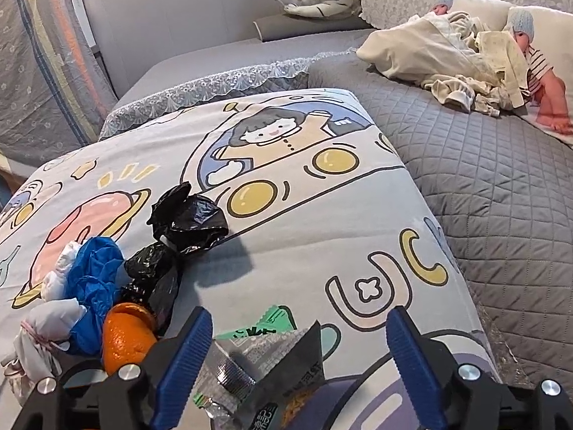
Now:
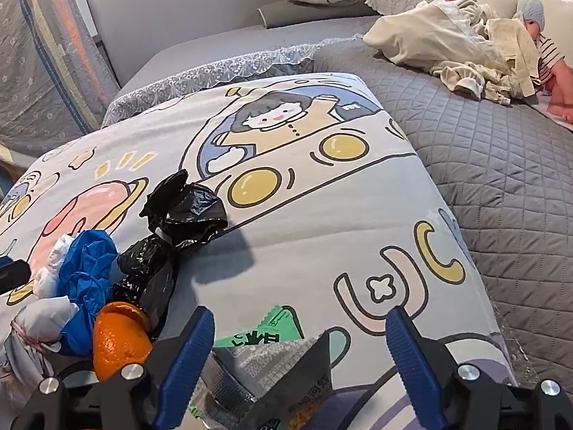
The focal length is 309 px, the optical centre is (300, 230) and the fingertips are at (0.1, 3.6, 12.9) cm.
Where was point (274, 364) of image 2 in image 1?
[272, 351]
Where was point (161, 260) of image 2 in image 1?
[166, 264]
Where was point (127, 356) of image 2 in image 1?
[136, 351]
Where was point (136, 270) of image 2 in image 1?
[143, 274]
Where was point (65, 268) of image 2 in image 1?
[74, 272]
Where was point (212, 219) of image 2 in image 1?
[215, 227]
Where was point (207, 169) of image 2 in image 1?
[207, 181]
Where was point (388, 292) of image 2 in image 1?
[375, 292]
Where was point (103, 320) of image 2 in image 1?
[113, 319]
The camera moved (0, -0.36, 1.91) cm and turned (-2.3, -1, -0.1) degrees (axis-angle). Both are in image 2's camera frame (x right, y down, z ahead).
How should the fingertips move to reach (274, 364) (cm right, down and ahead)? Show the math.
In image 1: (272, 351)
Lens distortion: small
Corrected for the turn = (272, 351) rotated by (2.3, 1, 0.1) degrees = (278, 337)
Parallax in y = 337 - 364 = -27 px
Pixels from centre = 337 - 230 = 107 px
Depth = (focal length * move down - pixels from centre * move ahead) / parallax = (309 * (-0.36) - 107 * 1.91) / (-27) = (-111.24 - 204.37) / (-27) = -315.61 / (-27) = 11.7 cm
Right of the camera: about -1.1 cm
Down from the camera: about 5.4 cm
Offset = (right, down, depth) - fingertips = (-1.1, 5.4, 11.7) - (0.1, 3.6, 12.9) = (-1.2, 1.8, -1.2) cm
Between the fingers? maybe
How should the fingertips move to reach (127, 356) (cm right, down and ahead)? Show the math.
In image 1: (136, 351)
Lens distortion: too large to triangulate
Estimated depth: about 13.8 cm
Right of the camera: about -9.4 cm
Down from the camera: about 6.8 cm
Offset = (right, down, depth) - fingertips = (-9.4, 6.8, 13.8) - (0.1, 3.6, 12.9) = (-9.5, 3.2, 0.9) cm
Between the fingers? no
